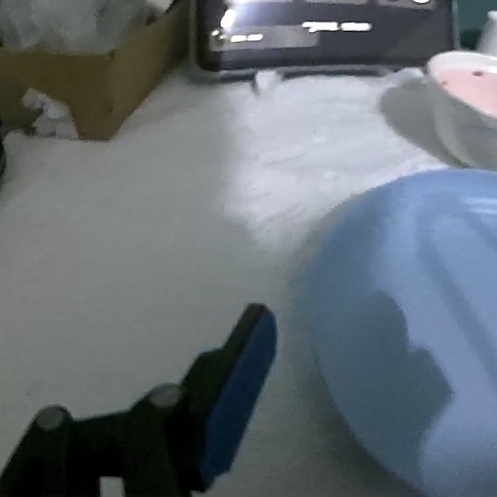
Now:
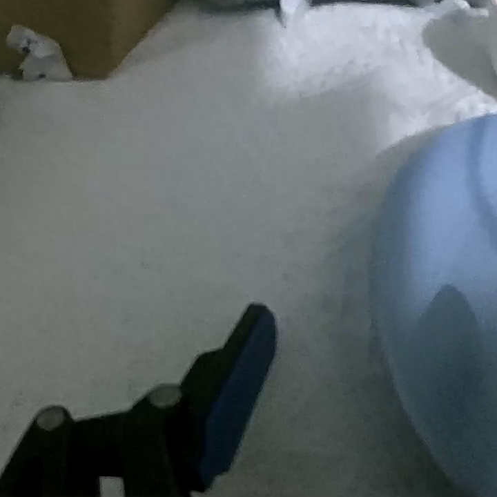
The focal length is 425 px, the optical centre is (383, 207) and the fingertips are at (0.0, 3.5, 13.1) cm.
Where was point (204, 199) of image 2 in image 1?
[189, 241]
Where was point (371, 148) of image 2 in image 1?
[324, 204]
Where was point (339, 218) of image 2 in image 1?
[295, 258]
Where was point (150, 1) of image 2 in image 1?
[145, 74]
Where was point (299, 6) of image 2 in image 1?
[272, 80]
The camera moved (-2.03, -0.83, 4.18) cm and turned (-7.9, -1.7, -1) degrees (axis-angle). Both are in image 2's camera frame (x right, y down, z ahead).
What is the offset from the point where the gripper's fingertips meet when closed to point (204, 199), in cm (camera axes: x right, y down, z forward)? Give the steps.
In image 1: (189, 241)
Lens distortion: too large to triangulate
Depth by eye: about 15.9 cm
Right of the camera: about -7.1 cm
Down from the camera: about -0.3 cm
From the fingertips = (right, down, depth) - fingertips = (-7.1, -0.3, 15.9) - (0.0, 3.5, 13.1) = (-7.1, -3.8, 2.8) cm
Between the fingers? no
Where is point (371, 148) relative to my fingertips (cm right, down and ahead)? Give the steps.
In image 1: (324, 204)
Lens distortion: small
Without the rotation = (324, 204) rotated by (7.9, 1.7, 1) degrees = (337, 144)
Disparity in x = 337 - 371 = -34 px
Pixels from centre = 337 - 383 = -46 px
Depth = (focal length * move right - pixels from centre * move ahead) / disparity = (425 * (-2.03) - (-46) * 4.18) / (-34) = (-862.75 - (-192.28)) / (-34) = -670.47 / (-34) = 19.7 cm
Right of the camera = (x - centre x) * depth / focal length = (371 - 383) * 19.7 / 425 = -0.6 cm
Down from the camera = (y - centre y) * depth / focal length = (148 - 207) * 19.7 / 425 = -2.7 cm
From the fingertips = (right, down, depth) - fingertips = (-0.6, -2.7, 19.7) - (0.0, 3.5, 13.1) = (-0.6, -6.2, 6.6) cm
Between the fingers? no
